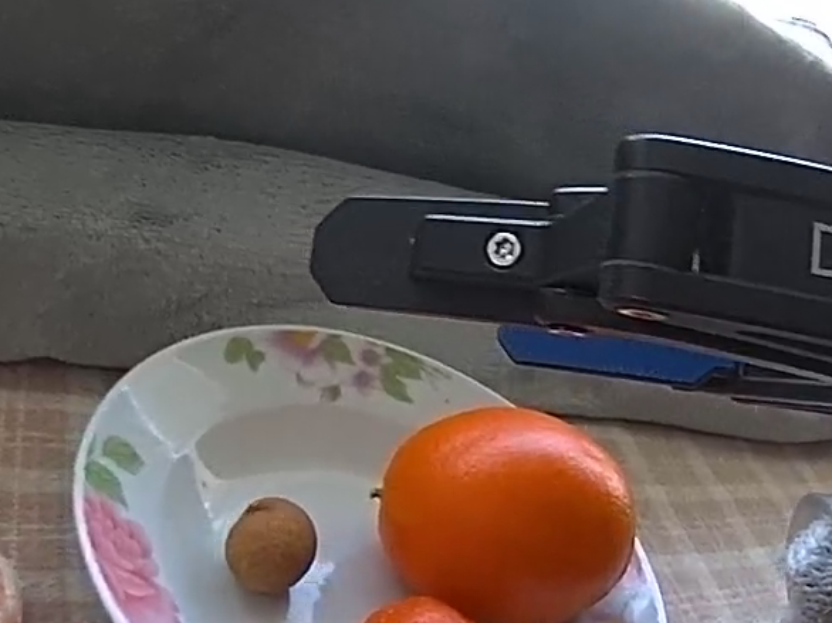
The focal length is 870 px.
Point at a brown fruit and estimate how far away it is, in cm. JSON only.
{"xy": [273, 541], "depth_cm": 23.7}
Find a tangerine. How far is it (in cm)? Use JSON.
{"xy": [501, 508], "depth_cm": 23.0}
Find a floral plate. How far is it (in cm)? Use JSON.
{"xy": [217, 425], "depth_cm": 26.9}
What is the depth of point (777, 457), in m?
0.440
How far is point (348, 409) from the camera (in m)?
0.298
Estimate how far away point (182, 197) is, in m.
0.277
